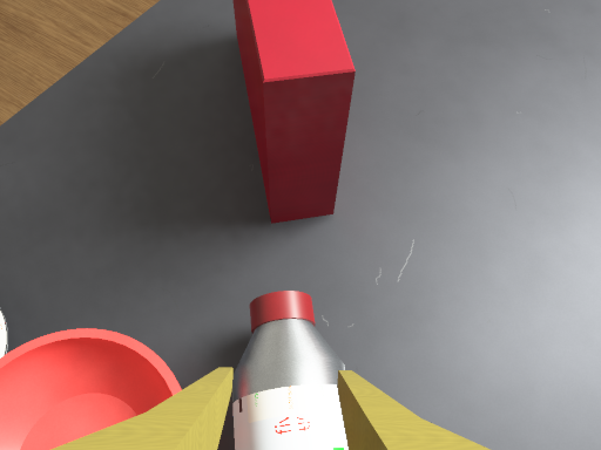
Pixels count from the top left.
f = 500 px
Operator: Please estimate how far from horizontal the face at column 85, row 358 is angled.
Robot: 50 deg
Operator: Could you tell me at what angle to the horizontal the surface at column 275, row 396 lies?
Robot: 16 deg
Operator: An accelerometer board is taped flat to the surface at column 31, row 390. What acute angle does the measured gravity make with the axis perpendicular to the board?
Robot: 43 deg
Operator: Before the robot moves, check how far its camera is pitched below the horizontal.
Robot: 60 deg
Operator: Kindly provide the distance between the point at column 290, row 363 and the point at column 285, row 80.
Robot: 113mm
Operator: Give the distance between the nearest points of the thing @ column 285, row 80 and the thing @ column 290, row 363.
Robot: 58mm
